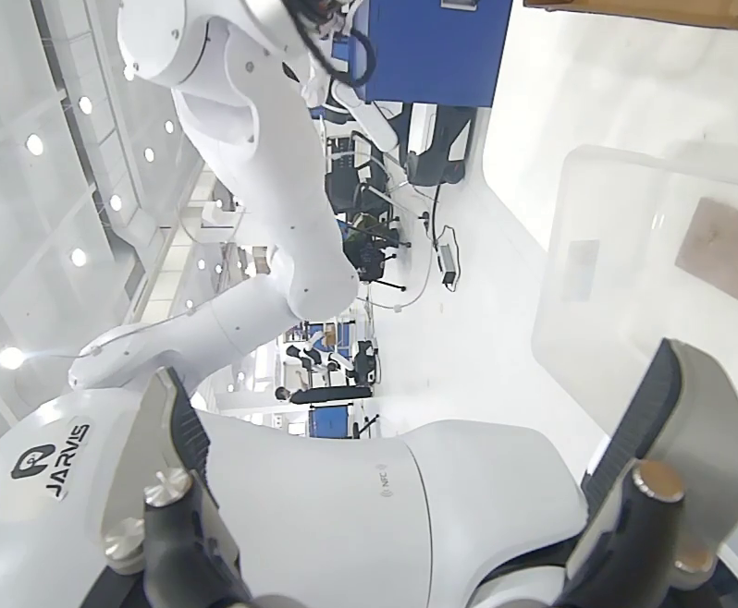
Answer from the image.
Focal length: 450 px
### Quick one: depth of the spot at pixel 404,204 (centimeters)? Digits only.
320.8

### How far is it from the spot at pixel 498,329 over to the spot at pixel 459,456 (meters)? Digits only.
1.716

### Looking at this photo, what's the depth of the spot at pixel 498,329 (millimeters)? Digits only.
2107

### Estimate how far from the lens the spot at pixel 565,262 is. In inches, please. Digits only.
15.9

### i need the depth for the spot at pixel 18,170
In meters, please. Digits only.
4.475

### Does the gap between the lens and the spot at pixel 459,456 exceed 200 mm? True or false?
true

